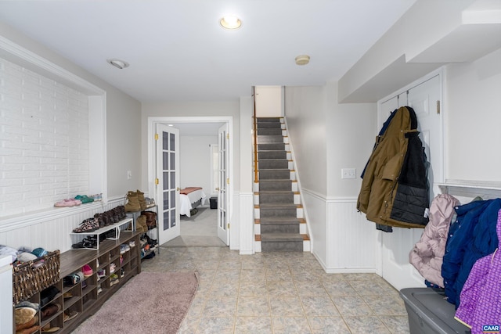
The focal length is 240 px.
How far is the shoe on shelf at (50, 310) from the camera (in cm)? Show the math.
Edges: (40, 316), (60, 304)
True size ≈ 16.0 cm
Apparent size = sqrt((60 - 40)^2 + (316 - 304)^2) = 23 px
Distance from the camera = focal length * true size / apparent size = 240 * 16.0 / 23 = 167.0 cm
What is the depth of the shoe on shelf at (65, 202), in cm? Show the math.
Edges: (54, 203), (80, 202)
True size ≈ 25.3 cm
Apparent size = sqrt((80 - 54)^2 + (203 - 202)^2) = 26 px
Distance from the camera = focal length * true size / apparent size = 240 * 25.3 / 26 = 233.5 cm
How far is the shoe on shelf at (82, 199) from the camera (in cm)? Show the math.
Edges: (75, 199), (94, 198)
True size ≈ 20.1 cm
Apparent size = sqrt((94 - 75)^2 + (199 - 198)^2) = 19 px
Distance from the camera = focal length * true size / apparent size = 240 * 20.1 / 19 = 253.9 cm
